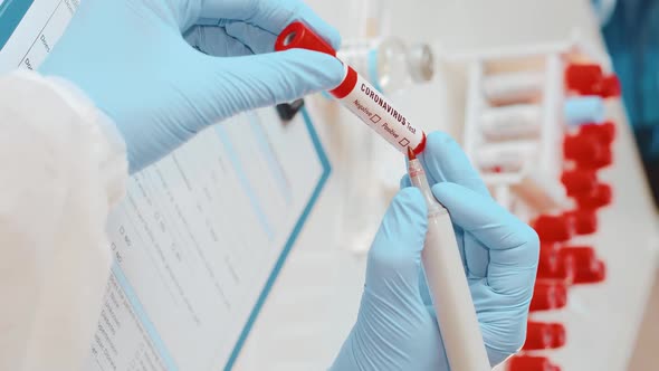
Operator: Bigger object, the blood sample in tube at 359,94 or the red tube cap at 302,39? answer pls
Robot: blood sample in tube
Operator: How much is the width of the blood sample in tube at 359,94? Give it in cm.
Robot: 1.5
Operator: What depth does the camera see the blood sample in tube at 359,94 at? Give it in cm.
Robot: 47.0
